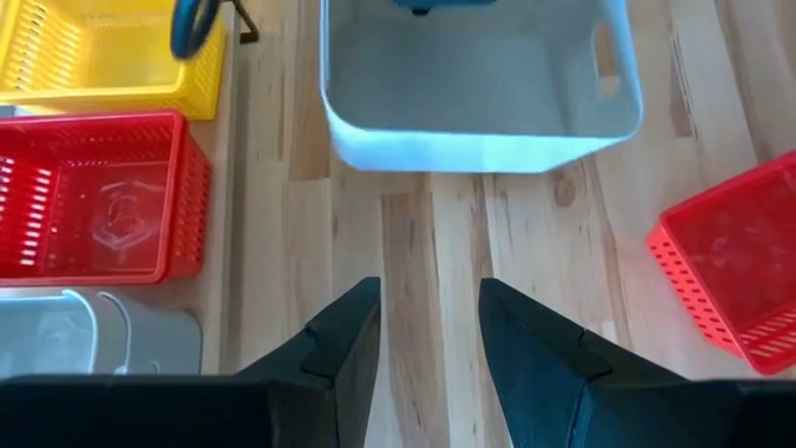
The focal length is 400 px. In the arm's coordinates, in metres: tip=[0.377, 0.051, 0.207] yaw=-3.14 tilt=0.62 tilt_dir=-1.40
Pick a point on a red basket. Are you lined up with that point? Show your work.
Red basket: at (106, 173)
Going straight down, the gripper lands at: (447, 321)
Error right in the picture ≈ -0.280 m
Error up in the picture ≈ 0.118 m
Picture right, in the arm's axes = (cos(yaw), sin(yaw)) = (cos(-3.14), sin(-3.14)) = (-1.000, -0.002)
Picture up, in the arm's axes = (-sin(yaw), cos(yaw)) = (0.002, -1.000)
Move = error right × picture right + error up × picture up = -0.280 × (-1.000, -0.002) + 0.118 × (0.002, -1.000) = (0.280, -0.117) m
Target = tip + move = (0.377, 0.051) + (0.280, -0.117) = (0.657, -0.066) m
Distance to move = √(0.280² + (-0.117)²) = 0.303 m
Lined up (within 0.02 m)? 0.303 ≥ 0.02, so no
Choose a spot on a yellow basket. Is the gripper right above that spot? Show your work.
Yellow basket: at (87, 61)
Going straight down, the gripper lands at: (447, 321)
Error right in the picture ≈ -0.313 m
Error up in the picture ≈ 0.224 m
Picture right, in the arm's axes = (cos(yaw), sin(yaw)) = (cos(-3.14), sin(-3.14)) = (-1.000, -0.002)
Picture up, in the arm's axes = (-sin(yaw), cos(yaw)) = (0.002, -1.000)
Move = error right × picture right + error up × picture up = -0.313 × (-1.000, -0.002) + 0.224 × (0.002, -1.000) = (0.313, -0.223) m
Target = tip + move = (0.377, 0.051) + (0.313, -0.223) = (0.690, -0.172) m
Distance to move = √(0.313² + (-0.223)²) = 0.384 m
Lined up (within 0.02 m)? 0.384 ≥ 0.02, so no
